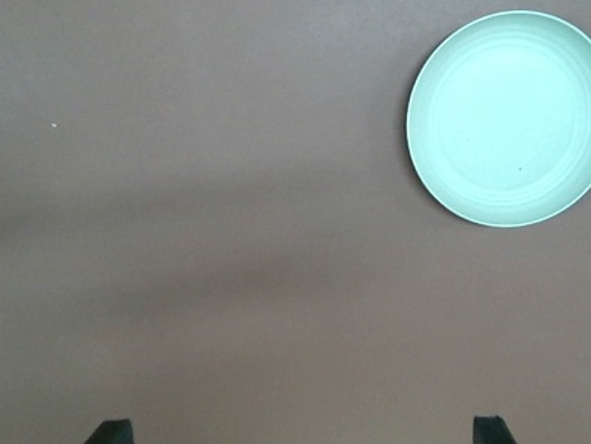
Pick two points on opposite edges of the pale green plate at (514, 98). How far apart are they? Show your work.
True size ≈ 22.7 cm
Opposite edges: (513, 11), (513, 226)
Size in pixels = 226 - 11 = 215 px
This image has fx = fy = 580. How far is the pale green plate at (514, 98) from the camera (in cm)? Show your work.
Distance = focal length · true size / size in pixels = 580 · 22.7 / 215 = 61.2 cm
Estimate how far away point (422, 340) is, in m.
0.683
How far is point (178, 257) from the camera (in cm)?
65.5
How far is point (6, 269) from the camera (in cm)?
65.6
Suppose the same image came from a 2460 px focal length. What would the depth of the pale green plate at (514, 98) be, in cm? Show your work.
Distance = focal length · true size / size in pixels = 2460 · 22.7 / 215 = 259.7 cm
